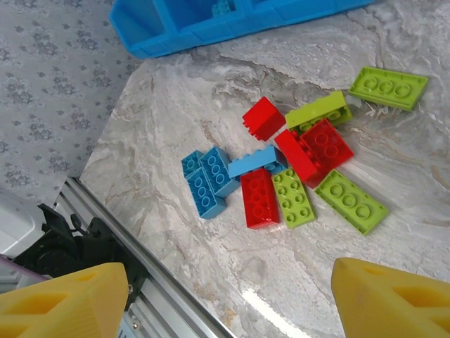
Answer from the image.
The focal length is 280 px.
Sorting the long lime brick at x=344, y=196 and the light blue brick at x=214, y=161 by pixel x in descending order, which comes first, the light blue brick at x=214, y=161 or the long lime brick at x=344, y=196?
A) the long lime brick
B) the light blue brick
A
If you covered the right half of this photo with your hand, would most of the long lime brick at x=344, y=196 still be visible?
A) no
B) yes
A
